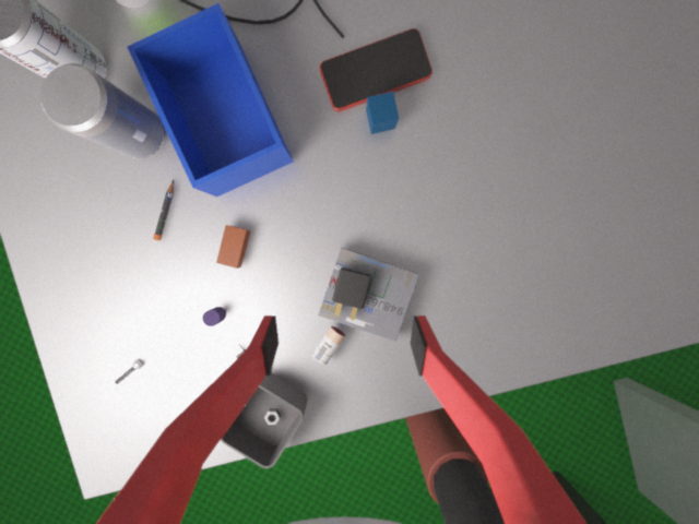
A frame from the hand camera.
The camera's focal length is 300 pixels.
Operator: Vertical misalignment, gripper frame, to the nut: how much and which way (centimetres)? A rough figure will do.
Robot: Should be 30 cm down.
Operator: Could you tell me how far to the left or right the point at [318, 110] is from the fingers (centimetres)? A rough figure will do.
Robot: Just about 4 cm to the left.
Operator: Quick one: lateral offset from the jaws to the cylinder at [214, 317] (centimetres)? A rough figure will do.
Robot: Looks like 19 cm to the left.
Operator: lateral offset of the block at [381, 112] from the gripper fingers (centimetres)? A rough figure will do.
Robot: That's 5 cm to the right.
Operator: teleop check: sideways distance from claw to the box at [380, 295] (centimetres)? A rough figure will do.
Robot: About 5 cm to the right, I think.
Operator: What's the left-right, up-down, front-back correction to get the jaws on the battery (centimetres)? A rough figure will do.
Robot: Shift 2 cm to the left, 18 cm down and 19 cm forward.
